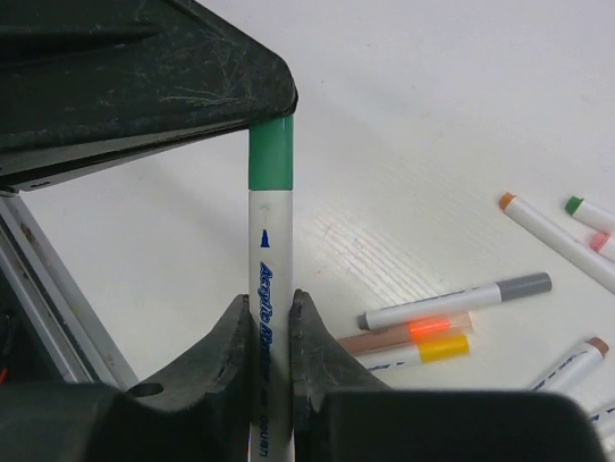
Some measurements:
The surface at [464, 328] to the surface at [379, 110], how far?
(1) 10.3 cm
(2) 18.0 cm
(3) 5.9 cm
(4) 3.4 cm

(2)

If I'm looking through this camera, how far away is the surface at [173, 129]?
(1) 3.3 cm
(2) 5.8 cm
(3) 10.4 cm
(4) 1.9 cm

(3)

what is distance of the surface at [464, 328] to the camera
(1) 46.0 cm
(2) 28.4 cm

(2)

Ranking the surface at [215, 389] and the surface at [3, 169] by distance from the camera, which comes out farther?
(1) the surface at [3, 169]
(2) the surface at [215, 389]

(1)

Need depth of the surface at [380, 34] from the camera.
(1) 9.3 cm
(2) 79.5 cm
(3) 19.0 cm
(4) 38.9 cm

(4)

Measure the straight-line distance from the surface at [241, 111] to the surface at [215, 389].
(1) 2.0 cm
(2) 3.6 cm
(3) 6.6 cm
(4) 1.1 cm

(3)

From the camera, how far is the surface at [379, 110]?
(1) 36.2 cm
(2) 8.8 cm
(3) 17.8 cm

(1)

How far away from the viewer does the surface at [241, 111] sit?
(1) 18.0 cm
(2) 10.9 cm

(2)

